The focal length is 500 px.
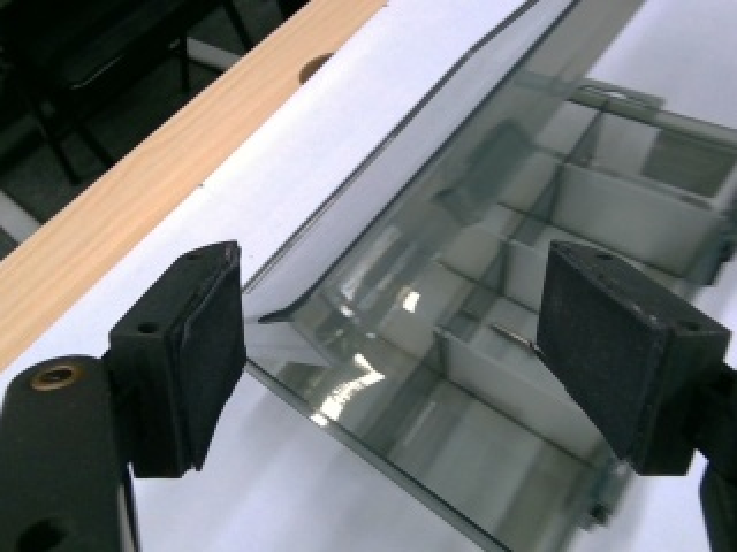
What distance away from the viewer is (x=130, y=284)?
267mm

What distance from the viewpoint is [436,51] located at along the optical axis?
1.115 feet

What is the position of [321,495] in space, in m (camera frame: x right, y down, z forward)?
(-0.019, 0.086, 0.195)

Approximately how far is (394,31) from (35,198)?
1.30 metres

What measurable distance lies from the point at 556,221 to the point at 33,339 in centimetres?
29.3

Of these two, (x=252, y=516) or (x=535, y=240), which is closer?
(x=252, y=516)

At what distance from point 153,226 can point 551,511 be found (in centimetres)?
27.3

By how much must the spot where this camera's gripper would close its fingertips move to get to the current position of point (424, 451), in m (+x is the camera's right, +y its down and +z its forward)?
(0.014, 0.067, 0.085)

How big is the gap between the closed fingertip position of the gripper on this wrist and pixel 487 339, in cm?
11.8

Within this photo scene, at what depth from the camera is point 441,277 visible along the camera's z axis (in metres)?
0.24

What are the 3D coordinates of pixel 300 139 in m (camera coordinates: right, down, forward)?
(-0.043, -0.085, 0.311)

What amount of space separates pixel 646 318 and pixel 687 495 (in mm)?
142

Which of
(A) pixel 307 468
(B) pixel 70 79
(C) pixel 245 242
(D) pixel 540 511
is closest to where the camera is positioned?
(D) pixel 540 511

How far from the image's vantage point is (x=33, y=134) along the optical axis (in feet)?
4.77

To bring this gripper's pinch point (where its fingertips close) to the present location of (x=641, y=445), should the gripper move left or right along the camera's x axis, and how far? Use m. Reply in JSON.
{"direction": "right", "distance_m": 0.034}

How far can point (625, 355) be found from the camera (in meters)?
0.08

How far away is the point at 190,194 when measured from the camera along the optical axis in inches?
11.76

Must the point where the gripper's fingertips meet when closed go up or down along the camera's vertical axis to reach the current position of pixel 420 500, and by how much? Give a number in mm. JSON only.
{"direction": "down", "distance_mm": 67}

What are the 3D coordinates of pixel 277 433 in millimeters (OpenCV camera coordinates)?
(-39, 67, 211)

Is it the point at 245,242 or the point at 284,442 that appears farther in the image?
the point at 245,242

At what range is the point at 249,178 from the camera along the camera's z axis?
0.979ft

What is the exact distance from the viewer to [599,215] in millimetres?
225

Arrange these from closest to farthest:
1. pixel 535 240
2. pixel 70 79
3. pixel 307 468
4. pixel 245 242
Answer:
pixel 307 468 < pixel 535 240 < pixel 245 242 < pixel 70 79

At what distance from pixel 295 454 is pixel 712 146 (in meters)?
0.22

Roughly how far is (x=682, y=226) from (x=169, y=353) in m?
0.21

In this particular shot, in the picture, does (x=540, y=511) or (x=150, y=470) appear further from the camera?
(x=540, y=511)

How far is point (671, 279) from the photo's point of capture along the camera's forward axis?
0.22 m
